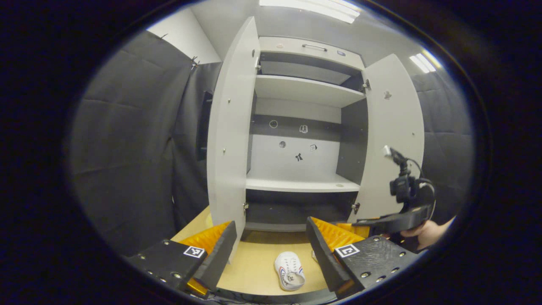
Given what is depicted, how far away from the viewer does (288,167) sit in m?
0.77

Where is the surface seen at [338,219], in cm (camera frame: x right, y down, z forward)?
(32.5, 35.6, 52.1)

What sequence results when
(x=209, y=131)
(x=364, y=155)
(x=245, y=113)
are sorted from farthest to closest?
(x=364, y=155), (x=245, y=113), (x=209, y=131)

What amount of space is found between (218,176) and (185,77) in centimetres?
110.5

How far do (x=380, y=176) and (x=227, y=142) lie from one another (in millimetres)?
521

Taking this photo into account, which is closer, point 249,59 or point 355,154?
point 249,59

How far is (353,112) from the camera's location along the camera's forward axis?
23.60 inches

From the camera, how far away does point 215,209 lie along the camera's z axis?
202 millimetres

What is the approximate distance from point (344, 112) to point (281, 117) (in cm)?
39.1

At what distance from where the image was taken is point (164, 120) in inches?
26.68

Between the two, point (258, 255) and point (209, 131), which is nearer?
point (209, 131)

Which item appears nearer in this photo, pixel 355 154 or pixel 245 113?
pixel 245 113

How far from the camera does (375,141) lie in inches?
16.75

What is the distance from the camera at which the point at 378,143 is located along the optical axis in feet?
1.34

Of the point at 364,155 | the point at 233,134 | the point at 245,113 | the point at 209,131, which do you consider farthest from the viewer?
the point at 364,155

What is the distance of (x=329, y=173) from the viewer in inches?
30.60

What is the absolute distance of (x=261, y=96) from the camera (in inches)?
27.53

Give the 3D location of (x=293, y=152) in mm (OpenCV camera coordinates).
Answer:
(127, -14, 760)

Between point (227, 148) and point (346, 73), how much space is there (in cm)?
79.1

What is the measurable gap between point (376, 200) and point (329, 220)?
254mm

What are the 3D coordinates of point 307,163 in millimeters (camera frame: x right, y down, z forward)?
(213, 62, 771)

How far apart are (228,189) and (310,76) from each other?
848mm

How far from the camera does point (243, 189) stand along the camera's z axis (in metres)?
0.43
